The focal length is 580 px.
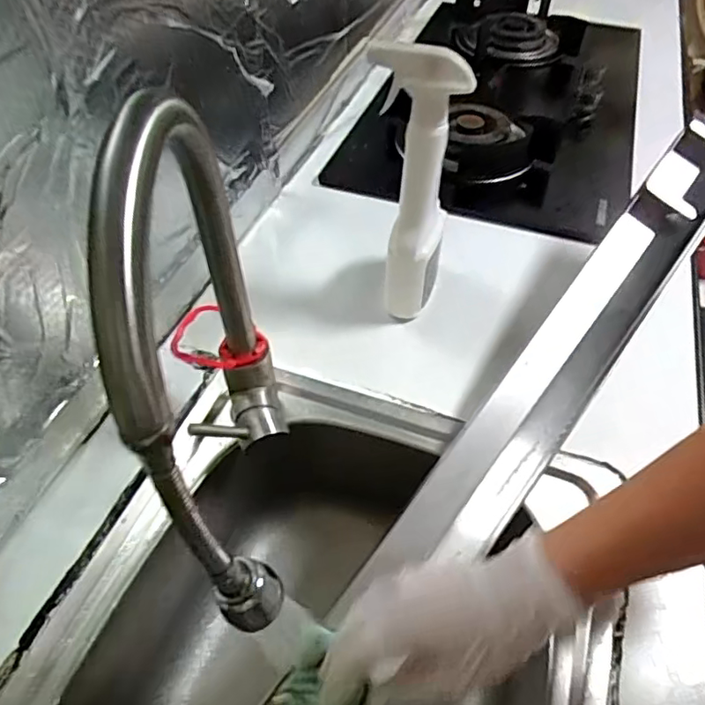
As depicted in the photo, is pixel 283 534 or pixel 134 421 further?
pixel 283 534

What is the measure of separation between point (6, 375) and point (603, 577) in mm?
431

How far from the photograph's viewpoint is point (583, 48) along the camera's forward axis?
3.306 ft

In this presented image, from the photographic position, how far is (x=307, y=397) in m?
0.56

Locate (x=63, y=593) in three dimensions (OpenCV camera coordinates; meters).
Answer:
(-0.217, 0.181, 0.435)

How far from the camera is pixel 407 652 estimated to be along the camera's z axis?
34.6 centimetres

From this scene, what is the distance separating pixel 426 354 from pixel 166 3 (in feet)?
1.31

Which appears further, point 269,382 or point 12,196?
point 269,382

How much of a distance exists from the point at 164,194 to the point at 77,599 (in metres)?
0.36

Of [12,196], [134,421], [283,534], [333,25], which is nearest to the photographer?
[134,421]

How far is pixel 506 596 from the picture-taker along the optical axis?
348 millimetres

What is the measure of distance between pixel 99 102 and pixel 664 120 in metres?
1.40

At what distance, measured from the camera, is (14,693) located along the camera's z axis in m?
0.39

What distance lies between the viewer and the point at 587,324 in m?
0.55

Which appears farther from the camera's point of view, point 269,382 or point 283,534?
point 283,534

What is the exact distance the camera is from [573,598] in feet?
1.11

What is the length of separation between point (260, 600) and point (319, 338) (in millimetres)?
306

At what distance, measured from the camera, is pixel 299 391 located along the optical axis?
1.843ft

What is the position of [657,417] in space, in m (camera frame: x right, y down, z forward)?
(0.352, 0.075, 0.668)

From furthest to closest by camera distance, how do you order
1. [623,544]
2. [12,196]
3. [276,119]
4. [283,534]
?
[276,119], [283,534], [12,196], [623,544]

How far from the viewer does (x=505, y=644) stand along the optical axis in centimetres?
33.6

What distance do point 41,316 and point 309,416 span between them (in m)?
0.24

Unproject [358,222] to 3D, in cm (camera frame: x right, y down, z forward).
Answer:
(0.7, -16.9, 75.5)
